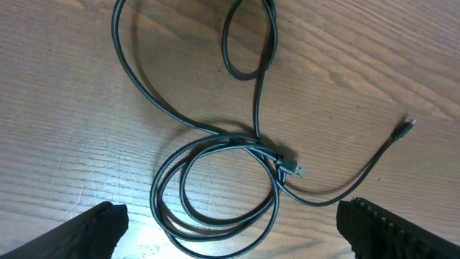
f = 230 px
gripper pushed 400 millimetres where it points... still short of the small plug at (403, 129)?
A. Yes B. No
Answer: B
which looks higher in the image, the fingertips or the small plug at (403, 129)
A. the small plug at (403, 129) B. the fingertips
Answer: A
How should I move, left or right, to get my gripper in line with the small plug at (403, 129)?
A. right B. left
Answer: A
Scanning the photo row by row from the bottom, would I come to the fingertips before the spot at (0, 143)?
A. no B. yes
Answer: B
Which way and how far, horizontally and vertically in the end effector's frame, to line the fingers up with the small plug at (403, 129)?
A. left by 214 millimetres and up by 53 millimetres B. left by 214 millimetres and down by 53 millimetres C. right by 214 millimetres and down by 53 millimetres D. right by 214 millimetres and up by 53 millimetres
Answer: C
